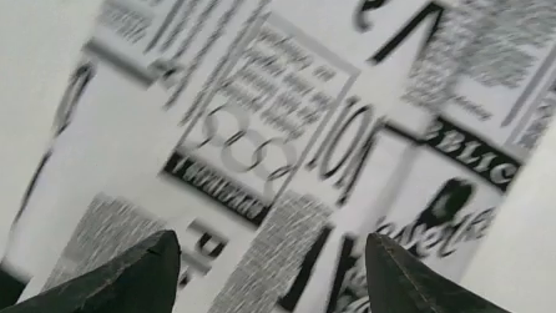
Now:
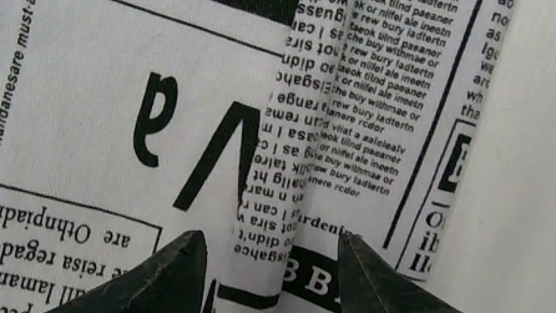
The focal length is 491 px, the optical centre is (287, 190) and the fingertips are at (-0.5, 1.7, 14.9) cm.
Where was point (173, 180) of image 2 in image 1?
[375, 41]
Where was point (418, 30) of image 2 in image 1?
out of view
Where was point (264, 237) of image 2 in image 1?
[424, 93]
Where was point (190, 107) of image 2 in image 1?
out of view
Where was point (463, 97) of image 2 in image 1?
out of view
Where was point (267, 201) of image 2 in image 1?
[431, 70]
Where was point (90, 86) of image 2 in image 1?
out of view
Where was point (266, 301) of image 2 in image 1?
[412, 140]
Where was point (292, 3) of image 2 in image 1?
out of view
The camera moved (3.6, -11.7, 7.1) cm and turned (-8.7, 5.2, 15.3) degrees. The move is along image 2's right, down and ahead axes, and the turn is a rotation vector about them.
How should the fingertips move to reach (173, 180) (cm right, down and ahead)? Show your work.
In image 1: (375, 41)
Lens distortion: small
Without the rotation = (375, 41) rotated by (8.7, -5.2, -15.3) degrees = (279, -56)
Disparity in y = -56 - 180 = -236 px
Pixels from centre = -56 - 190 = -246 px
Depth = (focal length * move down - pixels from centre * move ahead) / disparity = (491 * (-11.7) - (-246) * 7.1) / (-236) = (-5744.7 - (-1746.6)) / (-236) = -3998.1 / (-236) = 16.9 cm
Right of the camera = (x - centre x) * depth / focal length = (173 - 287) * 16.9 / 491 = -3.9 cm
Down from the camera = (y - centre y) * depth / focal length = (180 - 190) * 16.9 / 491 = -0.3 cm
Offset = (right, down, depth) - fingertips = (-3.9, -0.3, 16.9) - (-0.5, 1.7, 14.9) = (-3.4, -2.0, 2.0) cm
Would closing now pinch that exact spot? no
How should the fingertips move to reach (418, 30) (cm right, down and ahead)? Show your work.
In image 1: out of view, so can't triangulate
Depth ≈ 16.4 cm
Right of the camera = (x - centre x) * depth / focal length = (418 - 287) * 16.4 / 491 = 4.4 cm
Down from the camera = (y - centre y) * depth / focal length = (30 - 190) * 16.4 / 491 = -5.3 cm
Offset = (right, down, depth) - fingertips = (4.4, -5.3, 16.4) - (-0.5, 1.7, 14.9) = (4.9, -7.0, 1.5) cm
Would closing now pinch that exact spot? no
